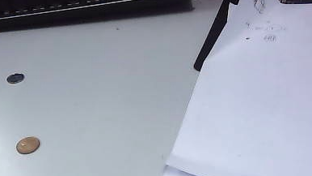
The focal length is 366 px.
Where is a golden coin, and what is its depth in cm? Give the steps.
Location: (27, 144)
Edges: (15, 145), (39, 145)
Apparent span = 39 - 15 = 24 px
True span ≈ 2.2 cm
Depth = focal length * true span / apparent span = 366 * 2.2 / 24 = 33.6 cm
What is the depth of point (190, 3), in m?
0.493
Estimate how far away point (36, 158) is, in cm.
30.3
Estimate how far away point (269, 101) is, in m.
0.316
